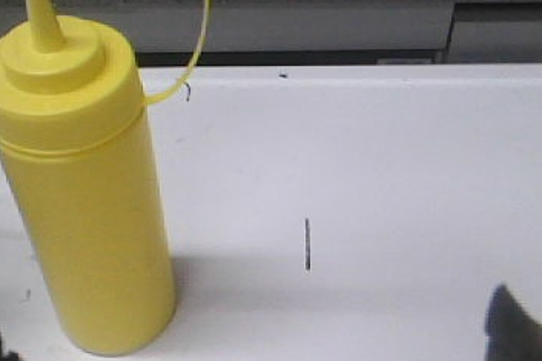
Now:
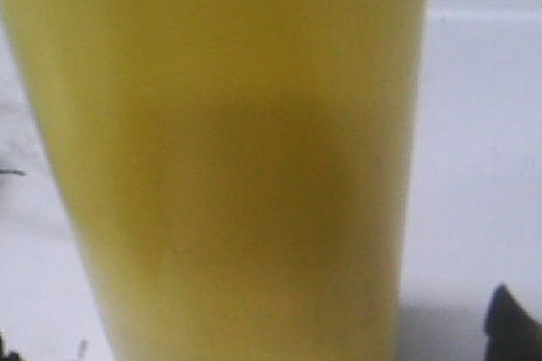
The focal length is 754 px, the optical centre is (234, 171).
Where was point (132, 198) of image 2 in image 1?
[55, 234]
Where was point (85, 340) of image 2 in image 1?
[29, 289]
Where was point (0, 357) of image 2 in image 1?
on the gripper
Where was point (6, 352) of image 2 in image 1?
on the gripper
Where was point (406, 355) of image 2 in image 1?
[185, 281]
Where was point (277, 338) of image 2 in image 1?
[112, 276]
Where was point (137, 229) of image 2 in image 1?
[57, 243]
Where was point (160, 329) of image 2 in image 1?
[67, 277]
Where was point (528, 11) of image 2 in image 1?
[270, 78]
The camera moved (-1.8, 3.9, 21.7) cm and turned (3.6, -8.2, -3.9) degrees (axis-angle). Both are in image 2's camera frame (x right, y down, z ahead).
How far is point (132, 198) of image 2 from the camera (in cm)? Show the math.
Same point in image 1: (55, 234)
Lens distortion: small
Corrected for the turn = (55, 234) rotated by (-3.6, 8.2, 3.9) degrees = (160, 271)
Shift in y = 271 - 198 = 73 px
Pixels from centre = 271 - 171 = 100 px
Depth = (focal length * move down - pixels from centre * move ahead) / shift = (754 * 3.9 - 100 * 21.7) / 73 = (2940.6 - 2170) / 73 = 770.6 / 73 = 10.6 cm
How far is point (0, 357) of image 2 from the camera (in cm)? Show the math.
Same point in image 1: it moves with the camera, so can't triangulate
Depth by eye ≈ 10.4 cm
